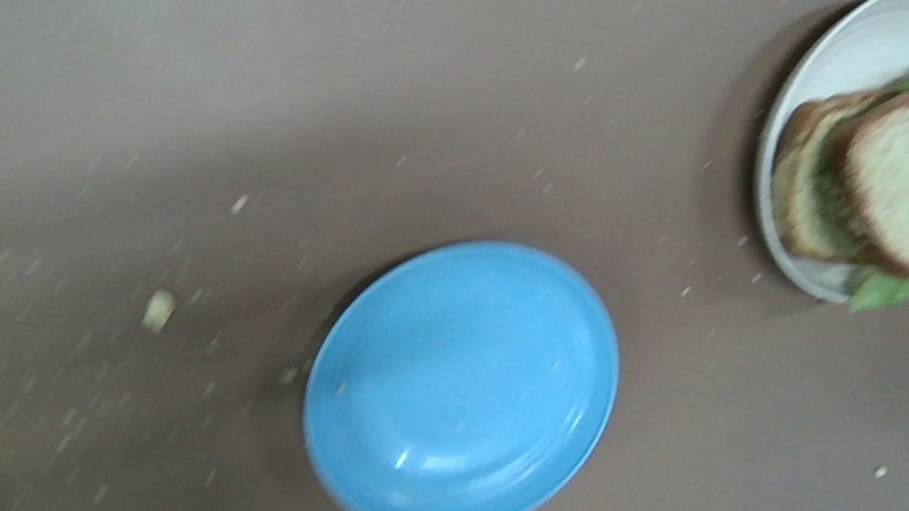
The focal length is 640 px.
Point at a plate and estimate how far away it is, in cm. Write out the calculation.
Location: (465, 377)
Edge pixels: (344, 508), (578, 273)
Size in the image = √((578 − 344)² + (508 − 273)²) = 332 px
True size ≈ 20.1 cm
Depth = focal length × true size / size in the image = 640 × 20.1 / 332 = 38.7 cm
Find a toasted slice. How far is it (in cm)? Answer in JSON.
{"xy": [870, 145], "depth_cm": 35.9}
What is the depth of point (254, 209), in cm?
35.2
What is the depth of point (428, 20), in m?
0.339
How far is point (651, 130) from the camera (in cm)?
38.5
